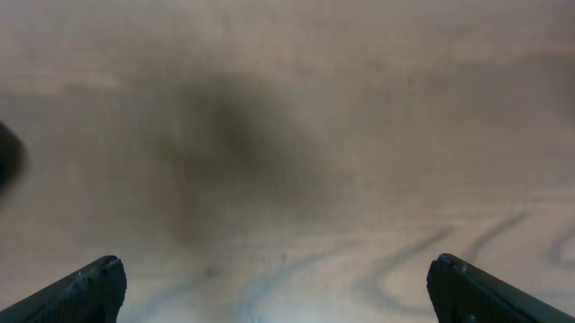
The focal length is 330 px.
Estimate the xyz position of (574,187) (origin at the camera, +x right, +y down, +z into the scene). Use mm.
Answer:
(308, 28, 354)

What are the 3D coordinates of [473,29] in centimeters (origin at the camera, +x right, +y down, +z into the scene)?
(22.9, -16.3, 40.1)

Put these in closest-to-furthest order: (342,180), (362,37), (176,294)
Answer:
(176,294) → (342,180) → (362,37)

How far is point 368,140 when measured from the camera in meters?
0.331

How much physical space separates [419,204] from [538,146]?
16.7 cm

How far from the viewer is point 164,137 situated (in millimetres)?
299

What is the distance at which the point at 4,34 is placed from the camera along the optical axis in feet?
0.996

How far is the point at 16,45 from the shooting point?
30.2 centimetres

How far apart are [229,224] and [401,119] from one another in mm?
207

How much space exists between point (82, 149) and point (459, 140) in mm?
372

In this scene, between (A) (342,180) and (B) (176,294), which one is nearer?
(B) (176,294)

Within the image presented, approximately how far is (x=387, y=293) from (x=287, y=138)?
0.167 m

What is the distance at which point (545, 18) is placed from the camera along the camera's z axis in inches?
16.84

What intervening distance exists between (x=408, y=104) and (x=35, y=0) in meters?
0.403

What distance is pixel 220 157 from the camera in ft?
0.990

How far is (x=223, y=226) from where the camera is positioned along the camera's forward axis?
28.3 cm

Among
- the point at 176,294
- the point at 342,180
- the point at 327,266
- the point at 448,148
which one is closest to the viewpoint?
the point at 176,294

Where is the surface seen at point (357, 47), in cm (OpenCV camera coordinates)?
(7.8, -12.8, 36.5)

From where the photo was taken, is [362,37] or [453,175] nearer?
[453,175]

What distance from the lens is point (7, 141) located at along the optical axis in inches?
10.81

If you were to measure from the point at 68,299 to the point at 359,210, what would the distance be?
0.868 ft

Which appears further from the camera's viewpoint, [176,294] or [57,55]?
[57,55]

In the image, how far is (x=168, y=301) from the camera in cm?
25.8
